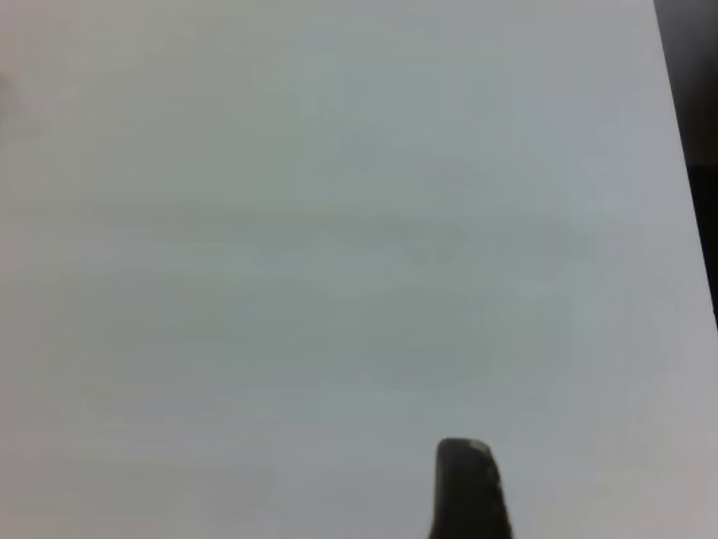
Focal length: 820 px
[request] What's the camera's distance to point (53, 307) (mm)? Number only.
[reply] 502
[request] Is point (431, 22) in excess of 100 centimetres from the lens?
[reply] nope
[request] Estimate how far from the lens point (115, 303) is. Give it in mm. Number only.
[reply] 506
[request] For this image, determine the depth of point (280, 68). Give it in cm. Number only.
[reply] 60.7
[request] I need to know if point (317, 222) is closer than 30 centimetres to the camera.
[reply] nope
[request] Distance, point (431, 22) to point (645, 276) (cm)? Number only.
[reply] 25.4
